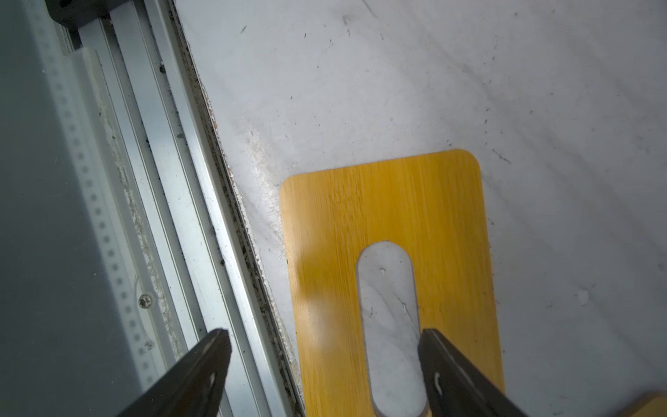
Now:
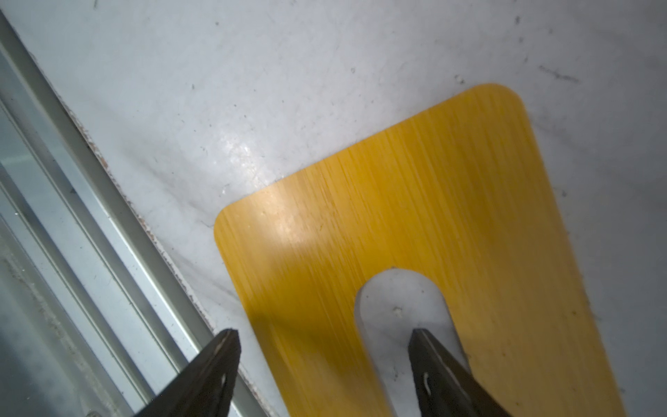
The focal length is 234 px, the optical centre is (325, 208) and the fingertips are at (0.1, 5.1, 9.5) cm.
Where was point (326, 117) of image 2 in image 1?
[369, 141]
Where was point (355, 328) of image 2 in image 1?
[353, 275]
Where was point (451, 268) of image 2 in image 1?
[421, 249]
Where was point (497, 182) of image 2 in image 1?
[457, 206]
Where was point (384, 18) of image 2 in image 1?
[416, 96]
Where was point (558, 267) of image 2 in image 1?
[481, 264]
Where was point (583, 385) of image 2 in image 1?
[481, 339]
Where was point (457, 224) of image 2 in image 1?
[430, 224]
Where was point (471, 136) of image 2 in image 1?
[448, 176]
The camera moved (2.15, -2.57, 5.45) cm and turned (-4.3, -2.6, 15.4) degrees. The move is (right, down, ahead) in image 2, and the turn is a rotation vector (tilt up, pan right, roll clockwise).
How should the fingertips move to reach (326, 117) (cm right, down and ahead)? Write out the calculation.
Match in image 1: (369, 141)
Lens distortion: small, but non-square pixels can throw off triangulation
Depth ≈ 9.2 cm
Right of the camera ≈ 0.1 cm
Down from the camera ≈ -3.4 cm
From the fingertips = (right, down, depth) − fingertips = (0.1, -3.4, 9.2) − (0.1, 5.1, 9.5) = (0.0, -8.5, -0.3) cm
Between the fingers? no
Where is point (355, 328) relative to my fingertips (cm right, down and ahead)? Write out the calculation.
Match in image 1: (353, 275)
Lens distortion: small
With the camera's turn undone = (353, 275) rotated by (4.3, 2.6, -15.4) degrees = (378, 246)
Disparity in y = 246 − 328 = -82 px
Pixels from centre = 246 − 208 = 38 px
Depth = (focal length × move down − pixels from centre × move ahead) ÷ disparity = (234 × (-2.57) − 38 × 5.45) ÷ (-82) = (-601.38 − 207.1) ÷ (-82) = -808.48 ÷ (-82) = 9.9 cm
Right of the camera ≈ 1.3 cm
Down from the camera ≈ 4.7 cm
From the fingertips = (right, down, depth) − fingertips = (1.3, 4.7, 9.9) − (0.1, 5.1, 9.5) = (1.2, -0.4, 0.4) cm
Between the fingers? yes
